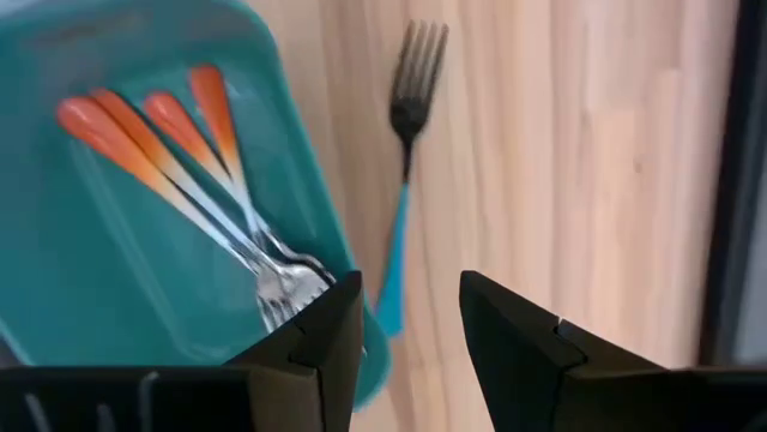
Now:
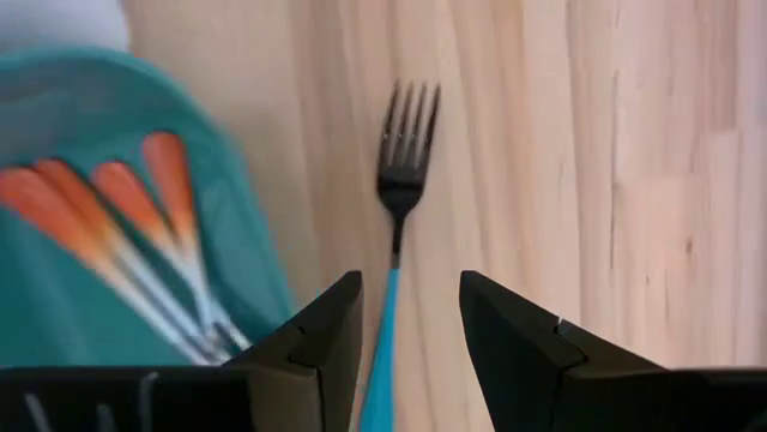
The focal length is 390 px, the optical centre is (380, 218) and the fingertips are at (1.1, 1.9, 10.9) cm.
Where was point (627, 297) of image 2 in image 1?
[590, 210]
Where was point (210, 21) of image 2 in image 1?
out of view
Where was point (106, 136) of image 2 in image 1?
[155, 65]
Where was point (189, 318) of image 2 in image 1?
[237, 227]
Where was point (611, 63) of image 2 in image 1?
[585, 11]
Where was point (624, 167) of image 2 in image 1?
[591, 99]
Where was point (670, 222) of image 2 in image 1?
[625, 146]
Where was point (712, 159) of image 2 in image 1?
[660, 92]
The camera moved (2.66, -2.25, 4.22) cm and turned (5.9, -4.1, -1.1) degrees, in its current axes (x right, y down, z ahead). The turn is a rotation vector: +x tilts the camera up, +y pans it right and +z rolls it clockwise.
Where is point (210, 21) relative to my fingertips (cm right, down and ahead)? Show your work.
In image 1: out of view, so can't triangulate
Estimated depth ~ 18.8 cm
Right of the camera = (x - centre x) * depth / focal length = (210 - 380) * 18.8 / 390 = -8.2 cm
Down from the camera = (y - centre y) * depth / focal length = (21 - 218) * 18.8 / 390 = -9.5 cm
Offset = (right, down, depth) - fingertips = (-8.2, -9.5, 18.8) - (1.1, 1.9, 10.9) = (-9.3, -11.4, 7.9) cm
Between the fingers? no
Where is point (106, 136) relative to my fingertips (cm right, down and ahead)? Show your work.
In image 1: (155, 65)
Lens distortion: small
Corrected for the turn = (155, 65) rotated by (-5.9, 4.1, 1.1) degrees = (200, 111)
Shift in x = 200 - 106 = 94 px
Pixels from centre = 200 - 380 = -180 px
Depth = (focal length * move right - pixels from centre * move ahead) / shift = (390 * 2.66 - (-180) * 4.22) / 94 = (1037.4 - (-759.6)) / 94 = 1797 / 94 = 19.1 cm
Right of the camera ~ -13.6 cm
Down from the camera ~ -4.1 cm
Offset = (right, down, depth) - fingertips = (-13.6, -4.1, 19.1) - (1.1, 1.9, 10.9) = (-14.7, -6.0, 8.2) cm
Between the fingers? no
